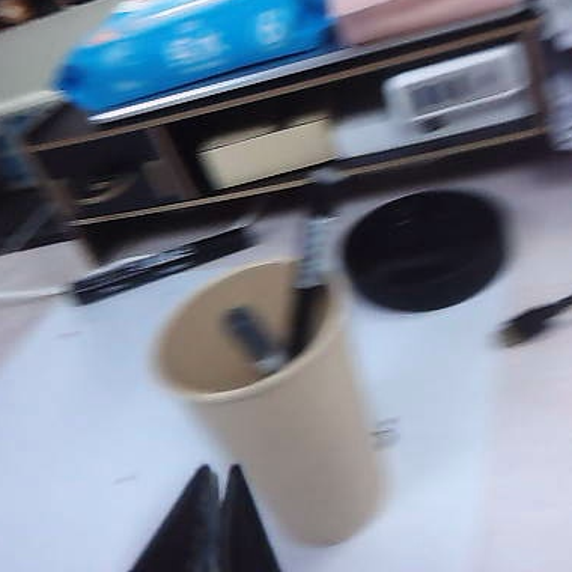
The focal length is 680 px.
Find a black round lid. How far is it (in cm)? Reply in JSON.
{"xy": [425, 249], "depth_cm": 40.5}
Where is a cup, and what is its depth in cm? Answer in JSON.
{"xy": [295, 428], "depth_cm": 22.1}
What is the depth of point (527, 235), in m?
0.39
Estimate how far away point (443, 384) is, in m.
0.32
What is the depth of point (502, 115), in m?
0.42
